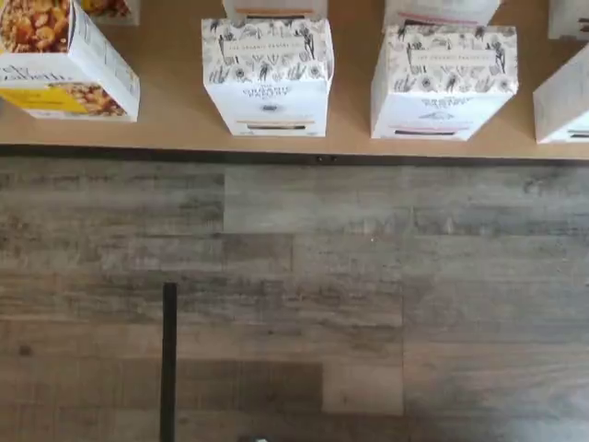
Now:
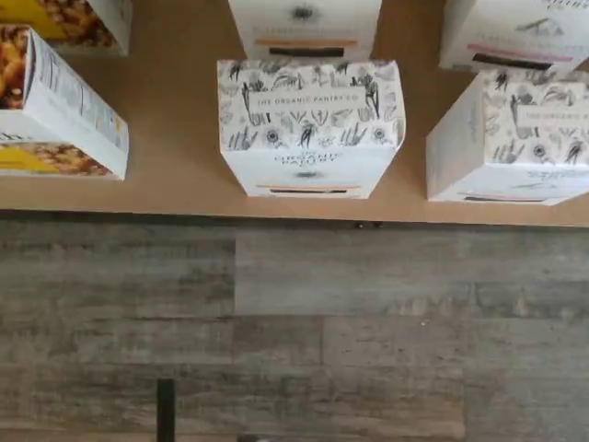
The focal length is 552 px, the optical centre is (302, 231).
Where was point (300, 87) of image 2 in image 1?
[259, 37]
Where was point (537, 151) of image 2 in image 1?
[424, 83]
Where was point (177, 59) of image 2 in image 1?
[177, 28]
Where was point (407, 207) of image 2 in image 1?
[355, 143]
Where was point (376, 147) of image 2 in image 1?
[313, 81]
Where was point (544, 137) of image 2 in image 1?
[429, 73]
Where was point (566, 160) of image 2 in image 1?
[445, 89]
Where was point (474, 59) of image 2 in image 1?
[405, 26]
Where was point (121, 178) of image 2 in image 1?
[134, 120]
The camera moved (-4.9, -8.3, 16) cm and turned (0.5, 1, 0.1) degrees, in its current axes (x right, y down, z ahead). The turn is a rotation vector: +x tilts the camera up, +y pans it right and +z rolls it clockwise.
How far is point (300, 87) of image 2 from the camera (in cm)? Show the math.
In image 1: (259, 37)
Lens distortion: small
With the camera's turn undone = (259, 37) rotated by (-0.5, -1, -0.1) degrees = (249, 42)
Shift in x = 249 − 300 = -51 px
Pixels from centre = 249 − 302 = -53 px
Depth = (focal length × move right − pixels from centre × move ahead) ÷ shift = (552 × (-4.9) − (-53) × 16) ÷ (-51) = (-2704.8 − (-848)) ÷ (-51) = -1856.8 ÷ (-51) = 36.4 cm
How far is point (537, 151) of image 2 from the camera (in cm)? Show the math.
In image 1: (424, 83)
Lens distortion: small
With the camera's turn undone = (424, 83) rotated by (-0.5, -1, -0.1) degrees = (413, 88)
Shift in x = 413 − 537 = -124 px
Pixels from centre = 413 − 302 = 111 px
Depth = (focal length × move right − pixels from centre × move ahead) ÷ shift = (552 × (-4.9) − 111 × 16) ÷ (-124) = (-2704.8 − 1776) ÷ (-124) = -4480.8 ÷ (-124) = 36.1 cm
